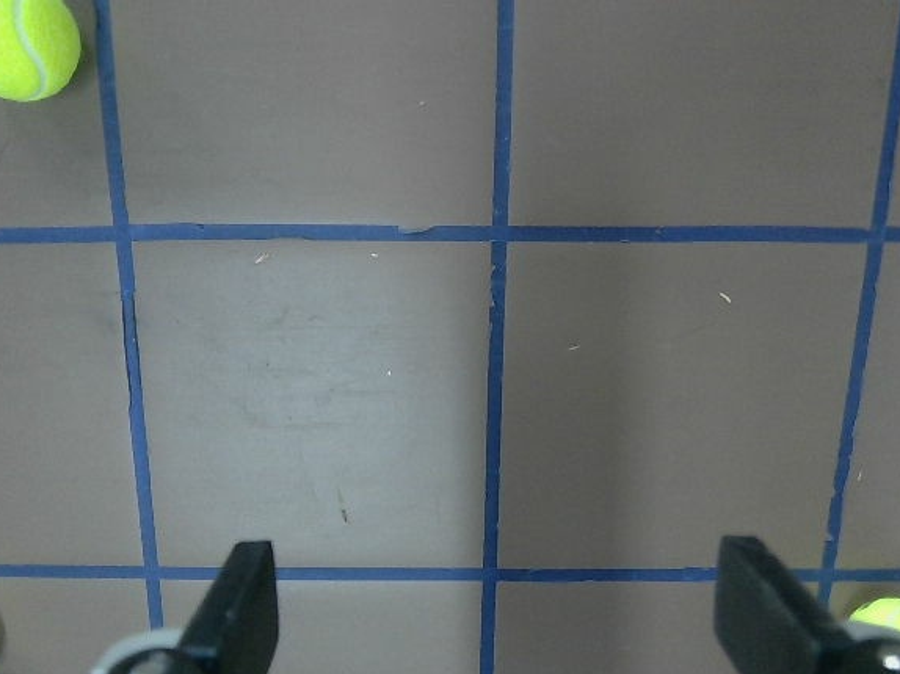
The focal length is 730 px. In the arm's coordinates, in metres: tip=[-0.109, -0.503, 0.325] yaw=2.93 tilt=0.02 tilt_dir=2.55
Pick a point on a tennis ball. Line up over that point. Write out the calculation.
Tennis ball: at (16, 47)
Where the gripper would land: (462, 326)
Gap right in the image ≈ -0.235 m
Gap up in the image ≈ 0.162 m
Image right, in the arm's axes = (cos(yaw), sin(yaw)) = (cos(2.93), sin(2.93)) = (-0.978, 0.210)
Image up, in the arm's axes = (-sin(yaw), cos(yaw)) = (-0.210, -0.978)
Move = gap right * image right + gap up * image up = -0.235 * (-0.978, 0.210) + 0.162 * (-0.210, -0.978) = (0.196, -0.208) m
Target = tip + move = (-0.109, -0.503) + (0.196, -0.208) = (0.087, -0.711) m
Distance to move = sqrt(0.196^2 + (-0.208)^2) = 0.286 m
Lined up before the move (within 0.02 m)? 0.286 >= 0.02, so no
